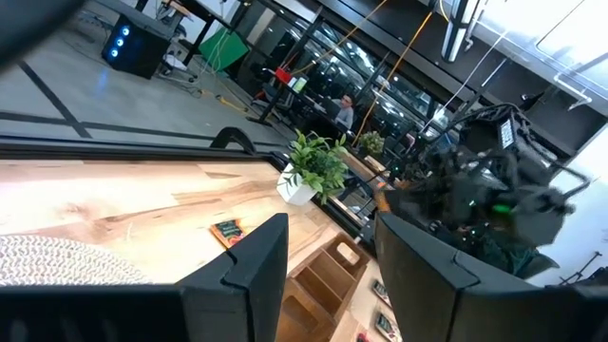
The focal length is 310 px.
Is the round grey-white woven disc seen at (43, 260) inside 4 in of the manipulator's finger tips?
no

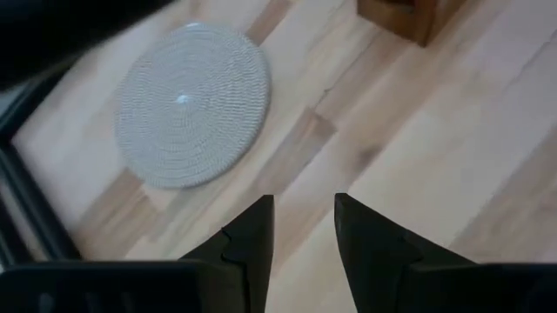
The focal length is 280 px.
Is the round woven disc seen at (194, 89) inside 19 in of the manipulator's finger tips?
yes

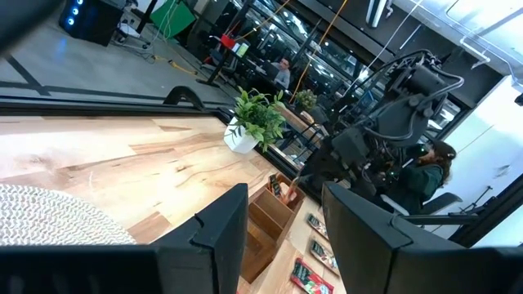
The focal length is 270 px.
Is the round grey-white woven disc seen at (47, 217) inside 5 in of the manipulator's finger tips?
no

